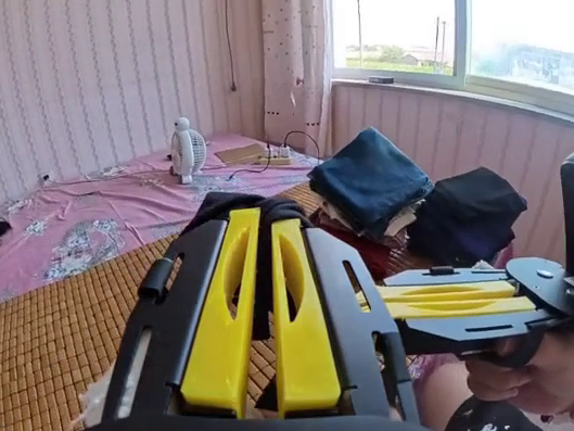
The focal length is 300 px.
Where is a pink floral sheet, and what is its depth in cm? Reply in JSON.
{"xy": [59, 230], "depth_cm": 158.6}
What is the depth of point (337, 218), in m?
1.08
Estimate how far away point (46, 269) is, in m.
1.24
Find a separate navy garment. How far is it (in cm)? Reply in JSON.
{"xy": [370, 179], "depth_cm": 105.9}
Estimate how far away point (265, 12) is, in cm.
281.2
